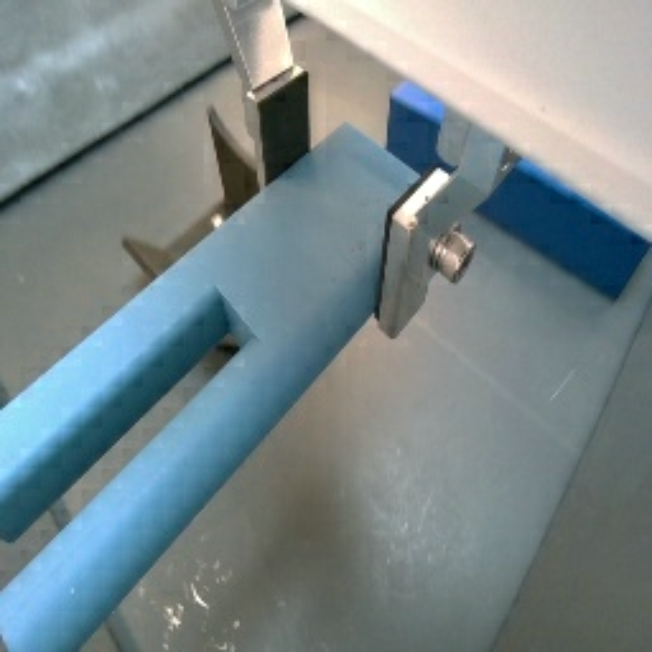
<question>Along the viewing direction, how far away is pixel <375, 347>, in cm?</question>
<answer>~30.0 centimeters</answer>
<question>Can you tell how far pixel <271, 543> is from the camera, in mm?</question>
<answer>~238 millimeters</answer>
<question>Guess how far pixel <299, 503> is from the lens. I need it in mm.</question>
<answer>~249 millimeters</answer>
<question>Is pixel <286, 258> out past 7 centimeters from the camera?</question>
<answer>yes</answer>
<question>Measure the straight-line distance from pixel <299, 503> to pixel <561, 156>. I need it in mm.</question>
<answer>~217 millimeters</answer>
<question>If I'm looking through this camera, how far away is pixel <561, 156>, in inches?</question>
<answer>~2.6 inches</answer>
